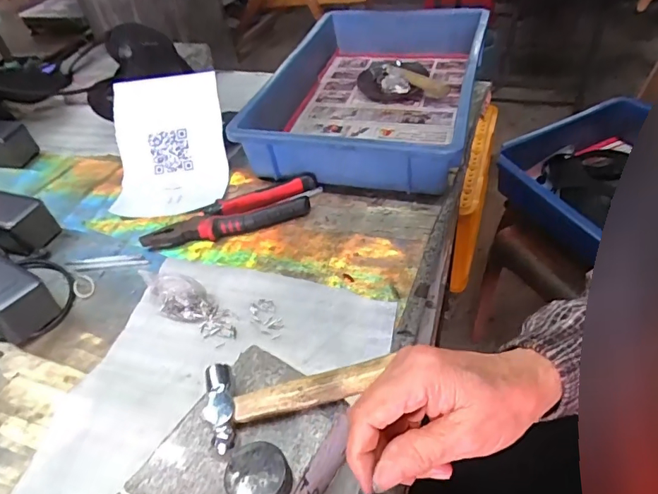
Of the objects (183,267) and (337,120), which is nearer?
(183,267)

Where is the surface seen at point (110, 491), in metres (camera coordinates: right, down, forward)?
(-0.165, 0.185, 0.355)

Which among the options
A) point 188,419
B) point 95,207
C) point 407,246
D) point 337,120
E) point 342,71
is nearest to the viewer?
point 188,419

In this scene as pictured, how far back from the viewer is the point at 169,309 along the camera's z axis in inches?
18.82

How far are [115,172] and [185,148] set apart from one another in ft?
0.38

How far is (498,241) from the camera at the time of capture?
774 millimetres

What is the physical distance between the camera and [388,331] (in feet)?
1.44

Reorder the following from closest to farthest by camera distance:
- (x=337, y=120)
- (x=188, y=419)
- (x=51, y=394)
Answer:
(x=188, y=419)
(x=51, y=394)
(x=337, y=120)

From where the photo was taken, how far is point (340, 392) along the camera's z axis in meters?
0.32

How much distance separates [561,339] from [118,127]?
0.63 metres

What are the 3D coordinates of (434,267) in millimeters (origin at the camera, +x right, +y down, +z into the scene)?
(110, 21, 479)

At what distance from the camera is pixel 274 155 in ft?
1.95

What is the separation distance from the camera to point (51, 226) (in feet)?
2.00

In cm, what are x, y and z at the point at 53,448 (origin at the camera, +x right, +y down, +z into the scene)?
(-22.2, 16.3, 38.2)

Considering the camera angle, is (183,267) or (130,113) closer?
(183,267)

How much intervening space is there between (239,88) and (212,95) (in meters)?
0.28

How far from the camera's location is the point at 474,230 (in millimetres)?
1030

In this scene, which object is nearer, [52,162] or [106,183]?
[106,183]

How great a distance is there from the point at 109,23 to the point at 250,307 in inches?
66.21

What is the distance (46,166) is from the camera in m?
0.74

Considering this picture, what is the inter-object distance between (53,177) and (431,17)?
64.7cm

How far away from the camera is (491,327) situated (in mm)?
1067

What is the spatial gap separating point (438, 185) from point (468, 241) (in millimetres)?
520
